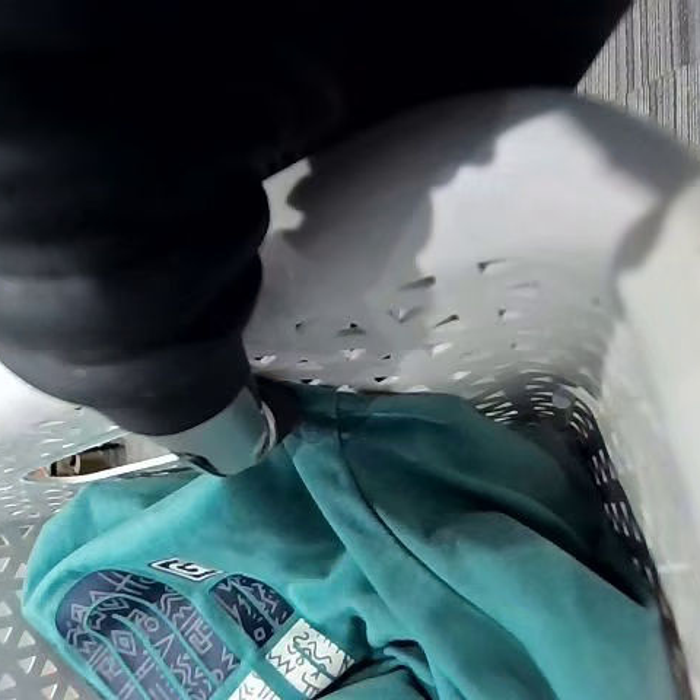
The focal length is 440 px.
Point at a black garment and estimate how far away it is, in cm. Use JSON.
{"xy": [92, 145], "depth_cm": 3.6}
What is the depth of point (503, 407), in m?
0.17
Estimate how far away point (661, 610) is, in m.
0.13
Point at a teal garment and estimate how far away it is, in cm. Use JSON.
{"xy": [416, 550], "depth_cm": 12.8}
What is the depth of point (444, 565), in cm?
12.7
